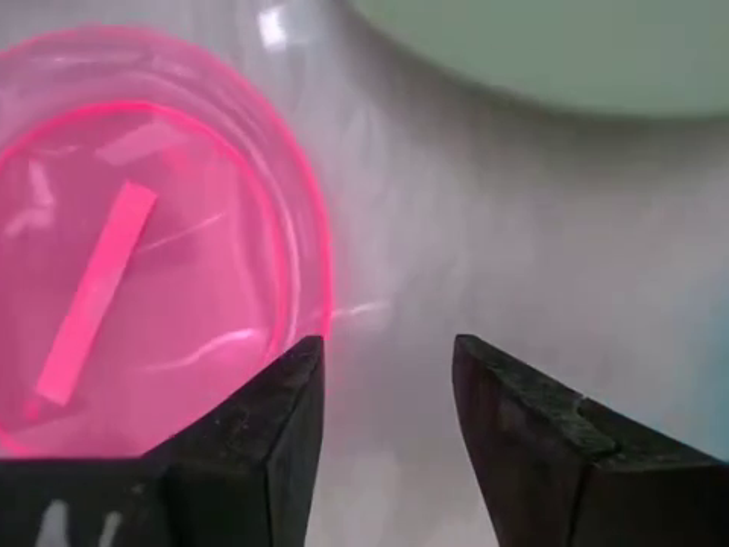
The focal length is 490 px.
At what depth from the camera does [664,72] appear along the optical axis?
5.06 inches

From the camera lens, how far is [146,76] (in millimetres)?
160

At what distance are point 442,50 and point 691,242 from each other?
0.085m

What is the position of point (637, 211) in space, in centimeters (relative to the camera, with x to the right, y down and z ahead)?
(7.6, -1.7, 13.9)

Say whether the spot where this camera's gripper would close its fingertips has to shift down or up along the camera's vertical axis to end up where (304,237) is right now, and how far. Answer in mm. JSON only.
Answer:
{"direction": "up", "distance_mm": 31}

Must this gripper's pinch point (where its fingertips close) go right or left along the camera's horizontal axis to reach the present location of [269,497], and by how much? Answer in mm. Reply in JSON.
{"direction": "left", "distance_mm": 18}

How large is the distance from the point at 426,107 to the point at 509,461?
105 mm

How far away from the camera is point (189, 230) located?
0.154 m

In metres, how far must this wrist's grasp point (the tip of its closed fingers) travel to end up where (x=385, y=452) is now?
0.045

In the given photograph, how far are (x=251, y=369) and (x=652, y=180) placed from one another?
0.127 meters

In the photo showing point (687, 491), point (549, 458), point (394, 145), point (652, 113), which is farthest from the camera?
point (394, 145)

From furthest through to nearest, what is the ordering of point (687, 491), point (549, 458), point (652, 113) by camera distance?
point (652, 113), point (549, 458), point (687, 491)

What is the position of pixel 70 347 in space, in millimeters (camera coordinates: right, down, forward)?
(-96, 24, 156)

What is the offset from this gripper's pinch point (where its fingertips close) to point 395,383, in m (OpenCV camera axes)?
(0.002, 0.012, 0.033)

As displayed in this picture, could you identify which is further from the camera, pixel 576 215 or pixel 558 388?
pixel 576 215

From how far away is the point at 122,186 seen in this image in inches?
6.20

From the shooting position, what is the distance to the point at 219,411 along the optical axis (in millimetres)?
70

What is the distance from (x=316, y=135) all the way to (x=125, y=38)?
0.248ft

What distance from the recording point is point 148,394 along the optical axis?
152 mm

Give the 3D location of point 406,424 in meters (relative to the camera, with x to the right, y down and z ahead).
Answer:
(0.012, 0.043, 0.141)

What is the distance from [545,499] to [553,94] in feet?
0.326

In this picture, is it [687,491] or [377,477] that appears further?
[377,477]

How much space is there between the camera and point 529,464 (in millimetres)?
72

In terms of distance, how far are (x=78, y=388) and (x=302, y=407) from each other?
11.5 cm

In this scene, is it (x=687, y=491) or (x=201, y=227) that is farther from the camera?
(x=201, y=227)

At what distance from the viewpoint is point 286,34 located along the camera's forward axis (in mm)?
155

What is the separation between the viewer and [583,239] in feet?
0.458
